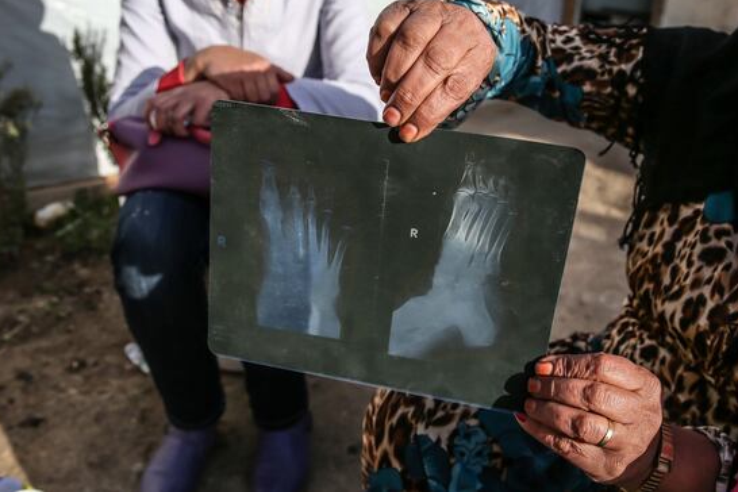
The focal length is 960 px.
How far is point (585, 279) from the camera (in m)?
1.908
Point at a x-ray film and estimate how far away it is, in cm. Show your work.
Location: (387, 250)
Edges: (211, 220), (560, 283)
Size in pixels = √((560 − 211)² + (283 − 220)²) = 355 px
Real size ≈ 29.3 cm
Depth = focal length × real size ÷ size in pixels = 960 × 29.3 ÷ 355 = 79.2 cm
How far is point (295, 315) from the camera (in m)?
0.820
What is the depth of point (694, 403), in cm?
92.3
